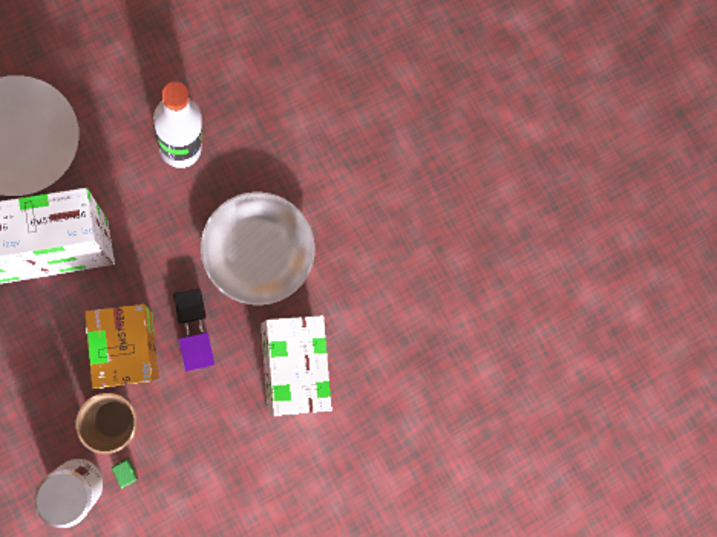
<question>Between the plug at column 190, row 308 and the box at column 121, row 346, which is at greater depth?</question>
<answer>The plug</answer>
<question>what is distance of the block at column 196, row 352 to the camera</question>
<answer>About 1.063 m</answer>
<question>the depth at the bowl at column 258, row 248?</question>
<answer>About 1.132 m</answer>
<question>What is the distance between the camera and the point at column 521, row 502?</question>
<answer>About 1.166 m</answer>
<question>How far are the box at column 121, row 346 and the block at column 196, row 352 from each other?</question>
<answer>About 0.153 m</answer>
<question>What's the distance from my viewpoint to the point at column 187, row 361?</question>
<answer>About 1.060 m</answer>
